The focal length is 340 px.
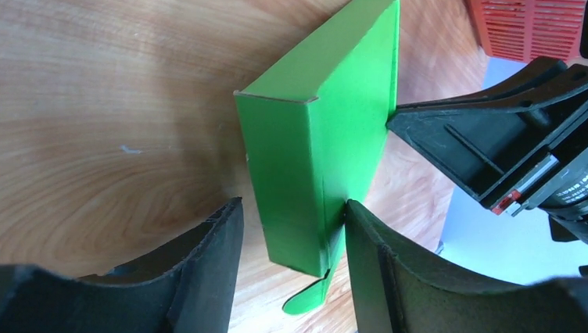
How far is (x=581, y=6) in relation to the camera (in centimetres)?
30.7

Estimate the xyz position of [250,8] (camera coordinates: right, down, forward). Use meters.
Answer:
(-0.017, -0.062, 0.133)

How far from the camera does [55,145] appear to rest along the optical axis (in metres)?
0.090

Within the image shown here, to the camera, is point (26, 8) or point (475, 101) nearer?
point (26, 8)

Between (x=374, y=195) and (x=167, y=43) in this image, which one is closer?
(x=167, y=43)

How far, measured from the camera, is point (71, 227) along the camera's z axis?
0.099 meters

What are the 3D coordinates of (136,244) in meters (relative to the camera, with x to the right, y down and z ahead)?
(-0.055, 0.027, 0.118)

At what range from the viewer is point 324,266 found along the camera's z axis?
137 millimetres

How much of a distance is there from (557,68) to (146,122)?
0.242 m

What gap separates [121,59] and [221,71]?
39mm

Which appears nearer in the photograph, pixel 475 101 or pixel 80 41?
pixel 80 41

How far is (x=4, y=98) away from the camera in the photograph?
0.261 ft

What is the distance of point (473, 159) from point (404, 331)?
0.600 ft

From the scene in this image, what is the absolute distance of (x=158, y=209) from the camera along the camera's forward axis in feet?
0.401

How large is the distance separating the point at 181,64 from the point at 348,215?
0.085 meters

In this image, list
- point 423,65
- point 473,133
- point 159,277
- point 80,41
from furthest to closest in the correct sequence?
point 423,65 > point 473,133 > point 80,41 > point 159,277

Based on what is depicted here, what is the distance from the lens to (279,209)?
0.124 m

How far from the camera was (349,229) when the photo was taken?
0.445ft

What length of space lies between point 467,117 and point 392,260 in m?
0.162

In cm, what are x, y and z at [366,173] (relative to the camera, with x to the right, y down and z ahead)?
(3.8, 0.4, 17.9)

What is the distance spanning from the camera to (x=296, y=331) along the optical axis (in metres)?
0.242

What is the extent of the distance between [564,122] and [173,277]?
0.750 feet

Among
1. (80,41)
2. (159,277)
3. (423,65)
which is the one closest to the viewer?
(159,277)
